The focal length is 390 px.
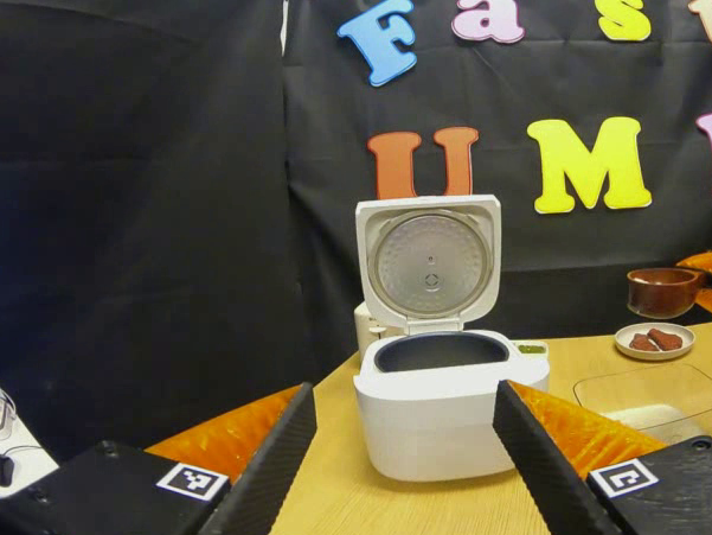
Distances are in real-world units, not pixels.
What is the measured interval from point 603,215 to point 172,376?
1.165m

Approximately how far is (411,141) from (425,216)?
1.787 ft

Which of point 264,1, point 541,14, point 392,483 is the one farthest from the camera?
point 264,1

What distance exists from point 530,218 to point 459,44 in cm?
62.5

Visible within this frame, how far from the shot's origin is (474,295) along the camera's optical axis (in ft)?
1.939

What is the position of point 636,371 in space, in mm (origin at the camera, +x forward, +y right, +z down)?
(538, 503, 244)

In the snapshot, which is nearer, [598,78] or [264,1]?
[598,78]

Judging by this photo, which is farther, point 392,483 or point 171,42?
point 171,42

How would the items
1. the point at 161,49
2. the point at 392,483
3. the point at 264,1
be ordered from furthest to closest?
the point at 264,1 > the point at 161,49 > the point at 392,483

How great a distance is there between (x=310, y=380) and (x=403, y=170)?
0.769m

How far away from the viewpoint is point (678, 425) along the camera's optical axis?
13.47 inches

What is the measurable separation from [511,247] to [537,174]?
0.758ft

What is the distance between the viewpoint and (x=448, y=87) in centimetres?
93.6

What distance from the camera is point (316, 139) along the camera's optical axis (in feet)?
3.448

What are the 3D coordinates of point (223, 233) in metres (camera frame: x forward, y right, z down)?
(0.912, -0.337, -0.089)

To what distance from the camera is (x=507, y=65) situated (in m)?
0.856

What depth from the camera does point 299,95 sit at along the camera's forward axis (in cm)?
104.3

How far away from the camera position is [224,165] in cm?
89.9

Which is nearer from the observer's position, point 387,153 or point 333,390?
point 333,390

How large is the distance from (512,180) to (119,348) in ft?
3.492

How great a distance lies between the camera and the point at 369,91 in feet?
3.352

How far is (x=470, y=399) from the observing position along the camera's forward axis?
1.103 feet

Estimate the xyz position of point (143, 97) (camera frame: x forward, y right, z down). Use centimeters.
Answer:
(69.0, -50.9, -41.1)
